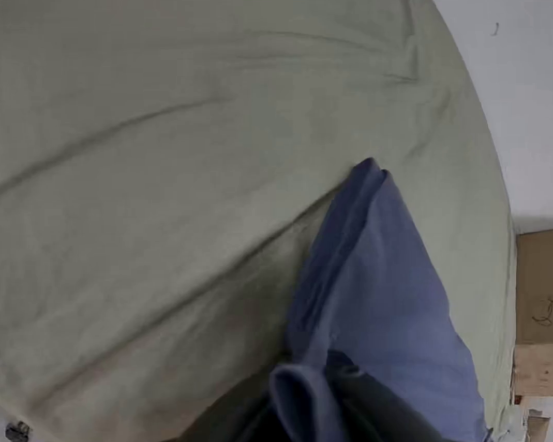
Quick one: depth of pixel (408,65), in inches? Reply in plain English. The range from the camera to pixel (408,65) is 11.3 in.
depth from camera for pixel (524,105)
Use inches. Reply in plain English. Looking through the camera, pixel (524,105) is about 29.7 in away.
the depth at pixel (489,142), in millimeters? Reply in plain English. From the viewpoint of this photo, pixel (489,142) is 756 mm away.
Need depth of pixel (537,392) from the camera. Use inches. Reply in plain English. Along the camera's viewing axis, pixel (537,392) is 31.3 in out.
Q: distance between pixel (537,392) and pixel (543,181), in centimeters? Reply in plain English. Taking depth into account, pixel (537,392) and pixel (543,181) are 95.5 cm apart.
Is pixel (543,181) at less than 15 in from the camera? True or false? False.
